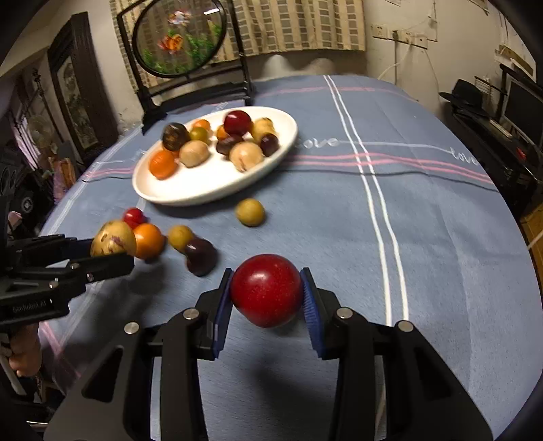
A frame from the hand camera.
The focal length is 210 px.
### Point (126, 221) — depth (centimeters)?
21.4 centimeters.

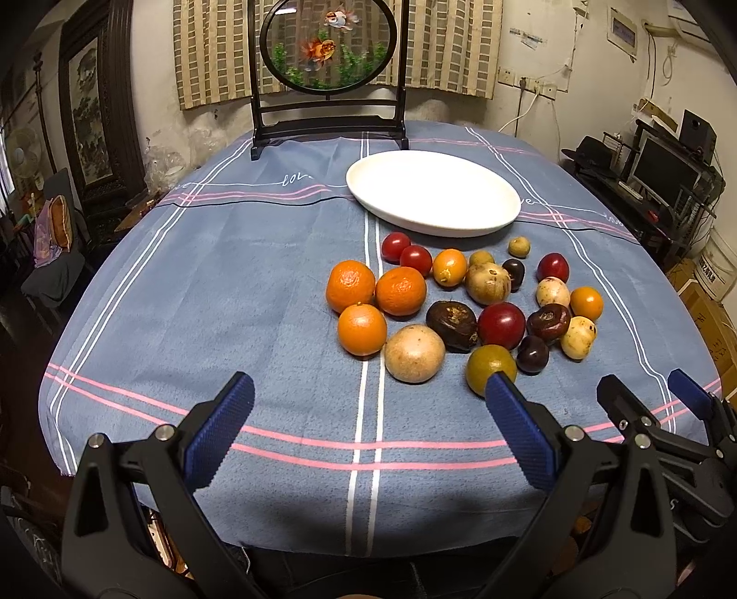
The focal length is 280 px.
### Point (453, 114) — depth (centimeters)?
108.7 centimeters.

